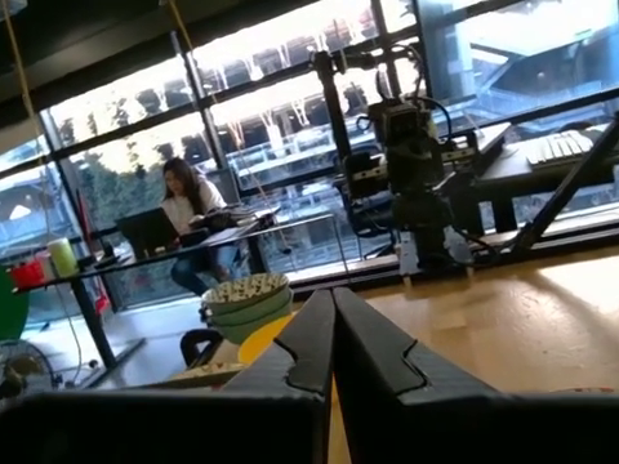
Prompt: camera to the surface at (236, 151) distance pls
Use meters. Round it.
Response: 3.42 m

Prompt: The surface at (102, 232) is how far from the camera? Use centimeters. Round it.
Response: 377 cm

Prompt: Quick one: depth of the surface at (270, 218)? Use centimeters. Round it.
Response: 255 cm

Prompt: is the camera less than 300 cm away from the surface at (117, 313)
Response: nope

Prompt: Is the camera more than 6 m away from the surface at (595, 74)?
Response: nope

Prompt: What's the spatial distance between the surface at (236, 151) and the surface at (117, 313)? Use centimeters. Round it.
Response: 202 cm

